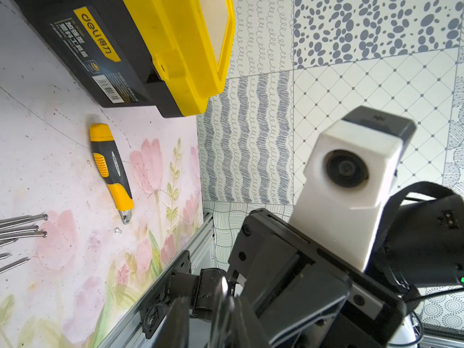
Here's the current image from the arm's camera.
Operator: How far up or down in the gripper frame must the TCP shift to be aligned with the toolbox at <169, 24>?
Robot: 11 cm up
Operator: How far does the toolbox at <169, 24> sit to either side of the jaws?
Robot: 4 cm left
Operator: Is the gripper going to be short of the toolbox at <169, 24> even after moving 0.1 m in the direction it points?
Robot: yes
